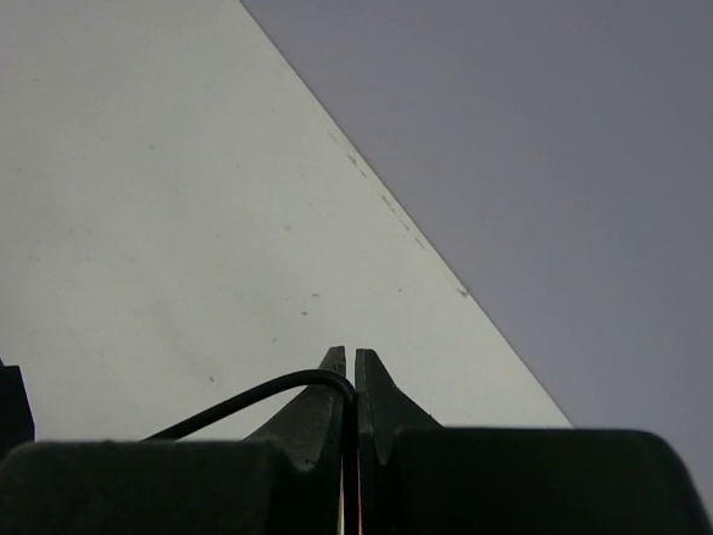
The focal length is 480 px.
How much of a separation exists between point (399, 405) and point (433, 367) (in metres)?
0.472

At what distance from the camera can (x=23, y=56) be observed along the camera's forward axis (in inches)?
21.30

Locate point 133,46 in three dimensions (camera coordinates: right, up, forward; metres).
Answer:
(-0.280, 0.277, 0.602)

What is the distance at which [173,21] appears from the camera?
0.646 m

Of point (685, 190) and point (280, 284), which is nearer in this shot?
point (685, 190)

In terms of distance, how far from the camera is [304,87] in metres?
0.678

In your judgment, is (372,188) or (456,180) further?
(372,188)

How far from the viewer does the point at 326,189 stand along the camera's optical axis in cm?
61.2

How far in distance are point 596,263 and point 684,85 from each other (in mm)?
176

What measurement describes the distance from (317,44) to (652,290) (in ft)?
1.615

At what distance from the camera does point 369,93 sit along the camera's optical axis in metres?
0.603

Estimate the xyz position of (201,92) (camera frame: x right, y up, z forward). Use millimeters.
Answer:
(-196, 222, 610)

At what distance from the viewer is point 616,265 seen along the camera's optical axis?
0.465 metres

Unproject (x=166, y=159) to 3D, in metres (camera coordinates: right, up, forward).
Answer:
(-0.218, 0.124, 0.549)

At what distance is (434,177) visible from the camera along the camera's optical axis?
586 millimetres

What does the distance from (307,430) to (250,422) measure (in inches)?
15.81

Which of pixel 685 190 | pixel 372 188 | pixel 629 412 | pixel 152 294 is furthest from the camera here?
pixel 372 188

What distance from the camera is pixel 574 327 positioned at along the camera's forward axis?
53.0 cm

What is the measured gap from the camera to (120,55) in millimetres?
590

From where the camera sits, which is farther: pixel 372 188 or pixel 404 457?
pixel 372 188

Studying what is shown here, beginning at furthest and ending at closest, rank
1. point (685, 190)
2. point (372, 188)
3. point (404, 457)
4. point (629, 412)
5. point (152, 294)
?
1. point (372, 188)
2. point (629, 412)
3. point (152, 294)
4. point (685, 190)
5. point (404, 457)

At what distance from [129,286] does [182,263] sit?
5.6 centimetres

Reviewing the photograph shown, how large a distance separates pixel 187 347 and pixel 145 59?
380mm
